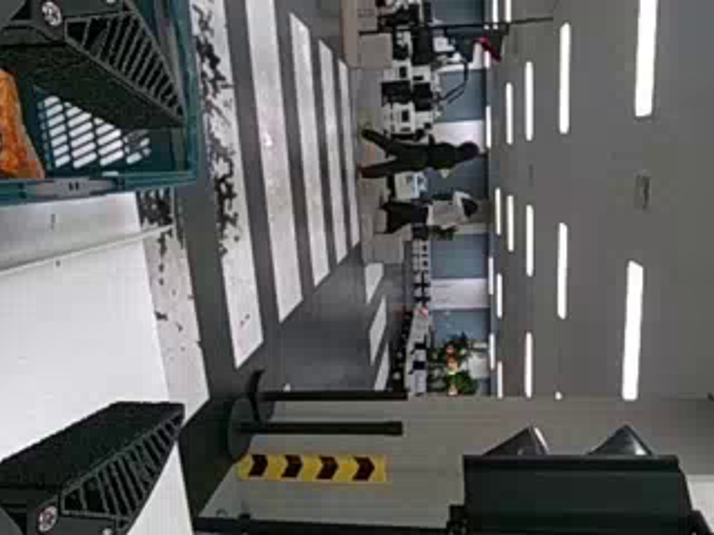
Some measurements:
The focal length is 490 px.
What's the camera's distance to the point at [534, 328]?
Around 808 centimeters.
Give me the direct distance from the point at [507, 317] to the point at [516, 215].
Approximately 259 centimeters.
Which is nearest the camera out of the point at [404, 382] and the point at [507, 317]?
The nearer one is the point at [404, 382].
